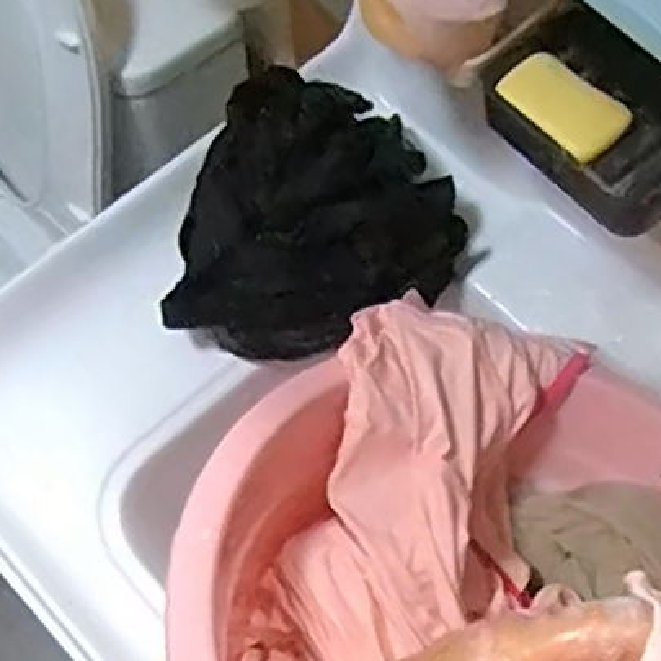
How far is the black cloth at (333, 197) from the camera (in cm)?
62.6
